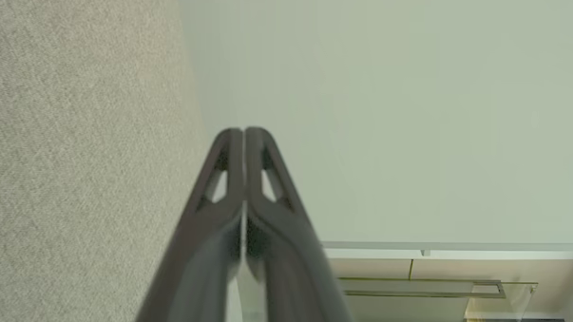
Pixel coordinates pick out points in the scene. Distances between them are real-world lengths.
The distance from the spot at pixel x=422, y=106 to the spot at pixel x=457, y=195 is 22.5 centimetres.
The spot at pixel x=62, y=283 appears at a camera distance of 21.5 centimetres.
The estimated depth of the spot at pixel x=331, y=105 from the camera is 83.9 centimetres.
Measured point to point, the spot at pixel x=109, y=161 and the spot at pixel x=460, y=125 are 72.3 centimetres apart.
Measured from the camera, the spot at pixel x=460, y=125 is 85.1 centimetres away.
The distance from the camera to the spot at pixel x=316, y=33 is 74.9 centimetres.
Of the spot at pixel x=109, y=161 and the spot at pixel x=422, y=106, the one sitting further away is the spot at pixel x=422, y=106.
